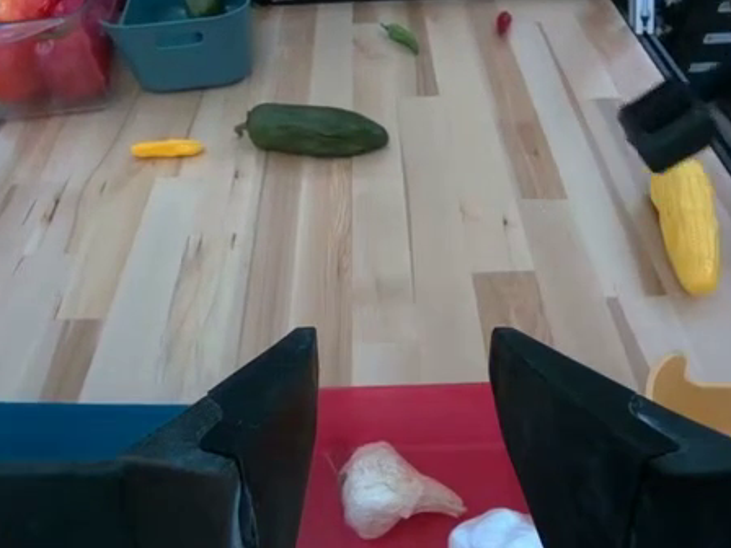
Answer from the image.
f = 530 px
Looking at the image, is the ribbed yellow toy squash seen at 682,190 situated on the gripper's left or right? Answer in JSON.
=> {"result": "right"}
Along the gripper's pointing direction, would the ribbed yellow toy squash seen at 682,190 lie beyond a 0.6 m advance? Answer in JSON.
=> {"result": false}
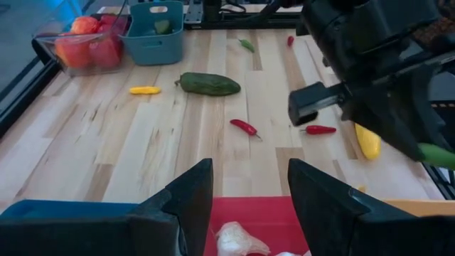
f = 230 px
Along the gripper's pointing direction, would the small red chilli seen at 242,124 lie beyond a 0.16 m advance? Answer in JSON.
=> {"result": true}
